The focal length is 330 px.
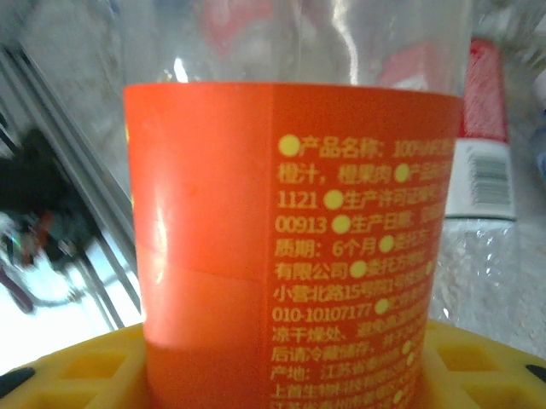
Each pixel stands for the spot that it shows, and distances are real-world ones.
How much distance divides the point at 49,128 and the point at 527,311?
511mm

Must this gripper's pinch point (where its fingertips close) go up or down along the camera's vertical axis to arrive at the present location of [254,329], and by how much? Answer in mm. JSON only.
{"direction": "up", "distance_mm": 19}

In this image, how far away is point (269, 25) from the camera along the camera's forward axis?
4.2 centimetres

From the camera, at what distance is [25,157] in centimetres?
41.2

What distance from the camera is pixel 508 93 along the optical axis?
201mm

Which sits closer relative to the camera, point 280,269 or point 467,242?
point 280,269

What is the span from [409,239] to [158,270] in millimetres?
37

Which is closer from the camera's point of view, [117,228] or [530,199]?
[530,199]

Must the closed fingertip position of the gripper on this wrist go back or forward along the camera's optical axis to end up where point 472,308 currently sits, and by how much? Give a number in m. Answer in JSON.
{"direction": "forward", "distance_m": 0.099}

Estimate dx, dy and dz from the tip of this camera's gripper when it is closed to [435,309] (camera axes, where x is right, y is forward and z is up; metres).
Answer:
(0.096, 0.107, -0.028)

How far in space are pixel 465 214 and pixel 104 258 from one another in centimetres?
32.3

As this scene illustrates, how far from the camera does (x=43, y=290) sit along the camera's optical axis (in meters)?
0.371

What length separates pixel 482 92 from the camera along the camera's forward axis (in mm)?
157

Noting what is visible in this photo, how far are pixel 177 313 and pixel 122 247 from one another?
312 mm

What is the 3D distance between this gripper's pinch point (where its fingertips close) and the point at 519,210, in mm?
173

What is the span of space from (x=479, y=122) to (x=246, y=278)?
15.6 cm

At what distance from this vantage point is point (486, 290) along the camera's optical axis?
0.190 metres

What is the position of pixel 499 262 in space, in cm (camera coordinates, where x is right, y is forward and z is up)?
(13.0, 19.0, -3.3)

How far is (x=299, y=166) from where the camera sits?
3.9 centimetres

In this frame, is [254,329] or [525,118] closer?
[254,329]

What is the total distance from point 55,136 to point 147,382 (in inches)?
17.14

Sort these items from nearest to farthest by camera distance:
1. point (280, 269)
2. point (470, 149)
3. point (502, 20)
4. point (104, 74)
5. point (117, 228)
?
point (280, 269) → point (470, 149) → point (502, 20) → point (117, 228) → point (104, 74)

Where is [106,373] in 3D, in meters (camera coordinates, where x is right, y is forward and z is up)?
(-0.034, 0.067, -0.035)

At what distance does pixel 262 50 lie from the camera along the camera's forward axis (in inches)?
1.68

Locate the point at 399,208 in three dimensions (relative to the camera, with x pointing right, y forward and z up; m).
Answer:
(0.017, 0.044, 0.000)

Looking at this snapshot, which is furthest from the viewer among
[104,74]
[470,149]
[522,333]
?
[104,74]

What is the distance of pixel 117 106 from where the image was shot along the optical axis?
14.27 inches
